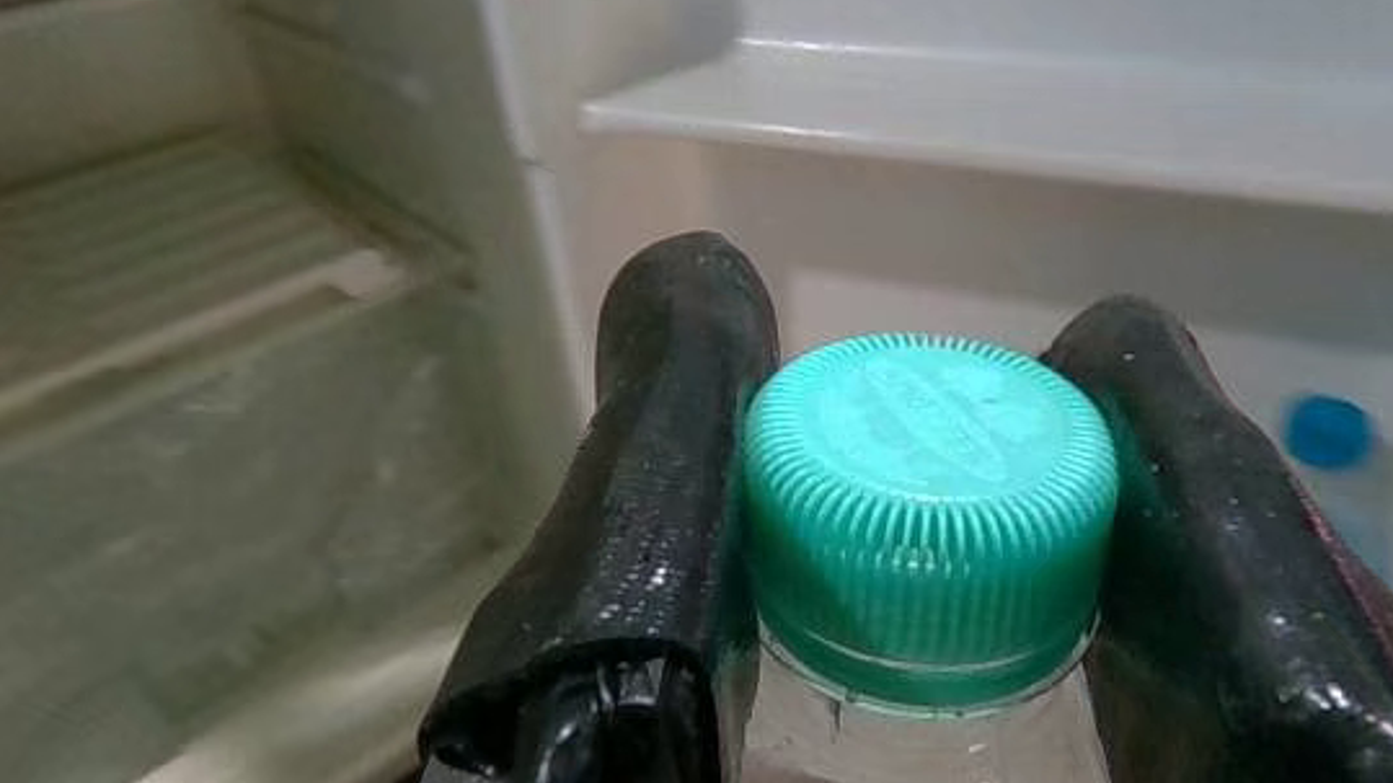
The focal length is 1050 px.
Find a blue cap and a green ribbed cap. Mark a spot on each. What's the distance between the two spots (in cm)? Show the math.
Blue cap: pixel (1327, 427), depth: about 35.6 cm
Green ribbed cap: pixel (931, 479), depth: about 7.1 cm
Gap across the image: about 16.6 cm
Depth gap = 35.6 - 7.1 = 28.5 cm
Total distance = sqrt(gap across the image^2 + depth gap^2) = sqrt(16.6^2 + 28.5^2) = 33.0 cm
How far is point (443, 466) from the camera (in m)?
0.659
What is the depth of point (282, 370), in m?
0.560
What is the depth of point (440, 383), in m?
0.631
